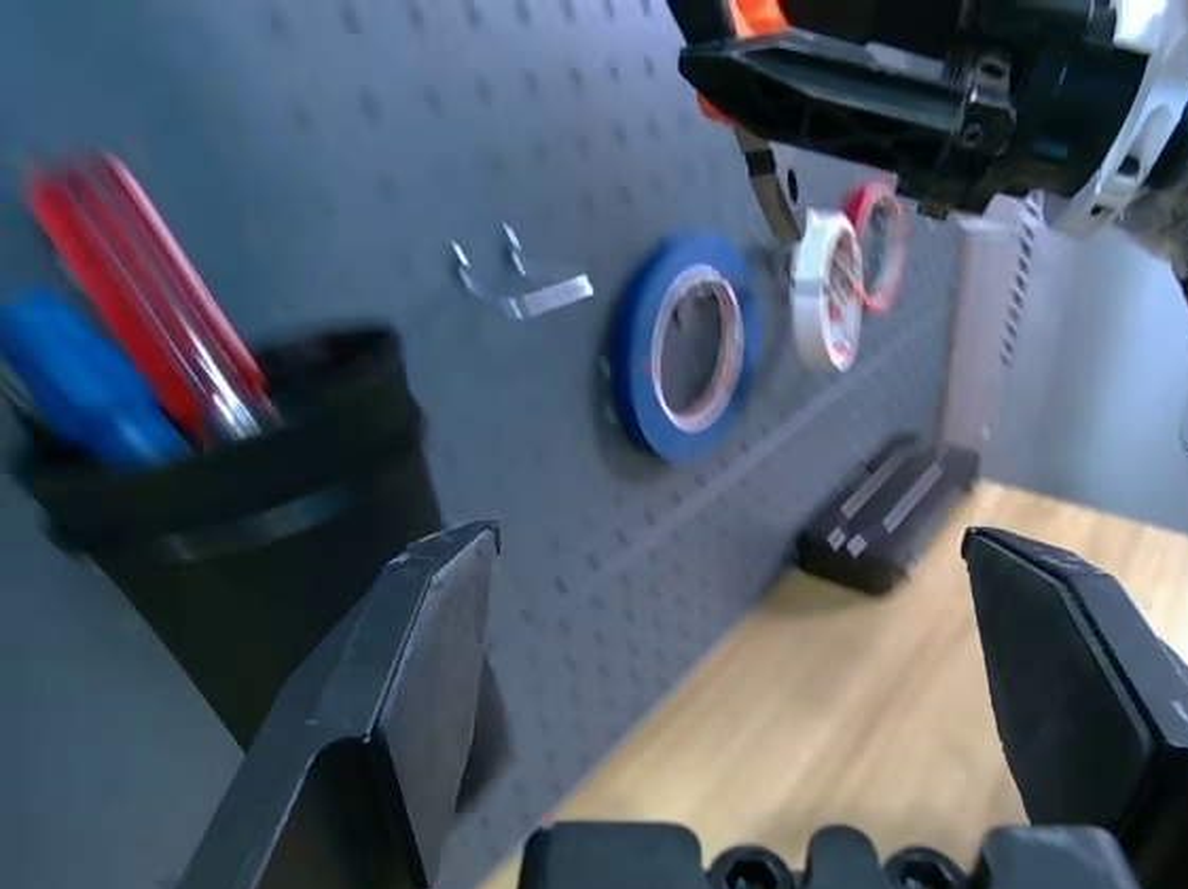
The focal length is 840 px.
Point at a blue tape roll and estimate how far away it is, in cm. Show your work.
Location: (646, 422)
Endpoints: (686, 233), (686, 458)
Apparent size = 458 - 233 = 225 px
Real size ≈ 11.4 cm
Depth = focal length * real size / apparent size = 840 * 11.4 / 225 = 42.6 cm
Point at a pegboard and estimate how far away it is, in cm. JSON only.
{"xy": [312, 142], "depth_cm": 25.6}
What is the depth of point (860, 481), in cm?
68.8
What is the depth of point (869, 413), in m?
0.69
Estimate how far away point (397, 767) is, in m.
0.09
